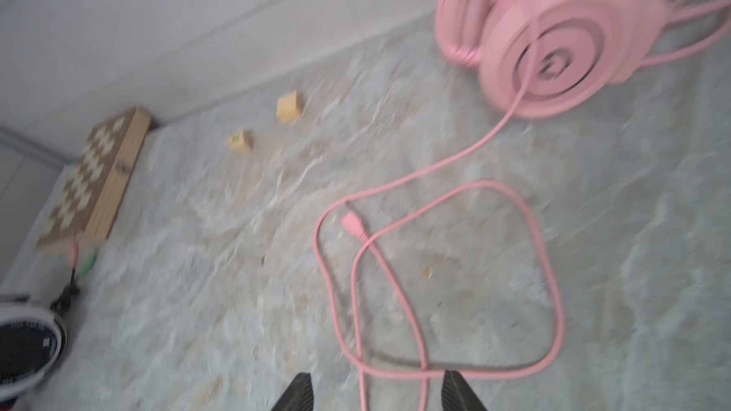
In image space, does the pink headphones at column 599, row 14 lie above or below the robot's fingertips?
Above
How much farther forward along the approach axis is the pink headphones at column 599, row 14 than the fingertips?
5.5 in
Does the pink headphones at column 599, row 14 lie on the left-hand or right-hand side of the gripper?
Right
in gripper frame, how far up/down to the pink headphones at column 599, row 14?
Up 4.8 in
